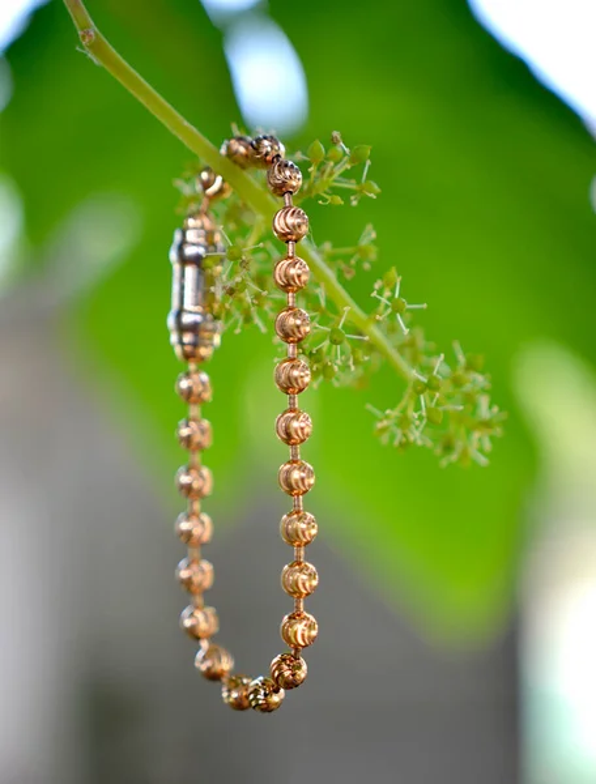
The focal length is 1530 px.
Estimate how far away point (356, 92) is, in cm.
27.0
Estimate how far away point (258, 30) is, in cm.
26.7
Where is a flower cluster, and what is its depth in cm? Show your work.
Pixel: (344, 335)
Edges: (198, 170), (485, 463)
Apparent size = sqrt((485 - 198)^2 + (463 - 170)^2) = 410 px
Real size: about 5.3 cm
Depth = focal length * real size / apparent size = 1530 * 5.3 / 410 = 19.8 cm
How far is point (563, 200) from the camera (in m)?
0.26
